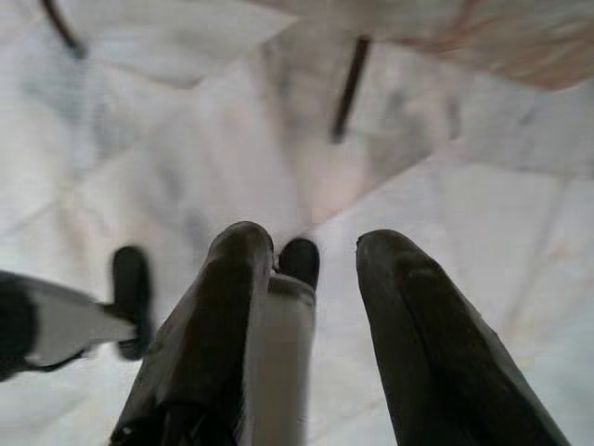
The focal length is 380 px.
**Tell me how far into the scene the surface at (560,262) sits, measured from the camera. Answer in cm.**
66.7 cm.

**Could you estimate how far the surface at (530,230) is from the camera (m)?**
0.664 m.

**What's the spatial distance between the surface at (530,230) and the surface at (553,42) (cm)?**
42.7 cm.

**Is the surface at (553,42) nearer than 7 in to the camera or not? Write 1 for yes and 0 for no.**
0

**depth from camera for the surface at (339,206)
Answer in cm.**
65.1 cm.

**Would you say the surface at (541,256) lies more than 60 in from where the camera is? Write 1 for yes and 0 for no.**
0

